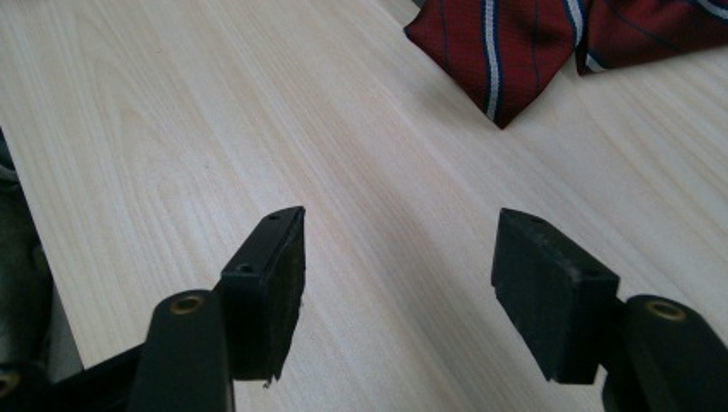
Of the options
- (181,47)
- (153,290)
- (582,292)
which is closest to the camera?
(582,292)

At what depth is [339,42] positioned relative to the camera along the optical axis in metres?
0.193

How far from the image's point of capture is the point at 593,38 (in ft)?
0.507

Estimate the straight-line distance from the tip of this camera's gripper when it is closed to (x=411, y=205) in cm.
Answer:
5.5

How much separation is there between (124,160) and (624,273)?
239 mm

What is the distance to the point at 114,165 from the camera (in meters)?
0.196

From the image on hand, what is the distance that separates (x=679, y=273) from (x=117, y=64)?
293 millimetres

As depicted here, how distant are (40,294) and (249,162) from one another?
0.616 feet

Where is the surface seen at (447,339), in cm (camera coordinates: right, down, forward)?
(3.4, 5.4, 15.0)

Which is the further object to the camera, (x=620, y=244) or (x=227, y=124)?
(x=227, y=124)

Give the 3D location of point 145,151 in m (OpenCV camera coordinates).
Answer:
(-0.115, -0.028, 0.195)

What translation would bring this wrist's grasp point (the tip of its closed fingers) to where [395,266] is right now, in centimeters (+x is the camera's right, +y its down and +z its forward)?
(0.5, 2.0, 4.8)

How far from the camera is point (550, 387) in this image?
14.0cm

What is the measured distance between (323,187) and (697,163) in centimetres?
15.8

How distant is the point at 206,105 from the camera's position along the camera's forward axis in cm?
19.6

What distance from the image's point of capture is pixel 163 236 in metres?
0.181

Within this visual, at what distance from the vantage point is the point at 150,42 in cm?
21.4

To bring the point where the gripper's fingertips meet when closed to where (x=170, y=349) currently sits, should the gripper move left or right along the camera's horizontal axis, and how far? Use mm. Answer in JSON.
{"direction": "left", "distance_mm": 38}

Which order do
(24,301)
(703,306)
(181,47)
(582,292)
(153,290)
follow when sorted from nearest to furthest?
(582,292), (703,306), (153,290), (181,47), (24,301)

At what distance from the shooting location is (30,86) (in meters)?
0.220

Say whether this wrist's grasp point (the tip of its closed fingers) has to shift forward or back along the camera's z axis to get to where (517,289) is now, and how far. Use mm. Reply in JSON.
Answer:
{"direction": "back", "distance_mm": 25}

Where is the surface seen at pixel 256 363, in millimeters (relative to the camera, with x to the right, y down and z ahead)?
(-21, 31, 73)

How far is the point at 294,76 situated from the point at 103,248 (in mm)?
129

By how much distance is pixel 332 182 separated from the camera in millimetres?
174

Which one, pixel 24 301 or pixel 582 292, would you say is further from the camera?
pixel 24 301

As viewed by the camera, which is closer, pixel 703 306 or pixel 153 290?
pixel 703 306
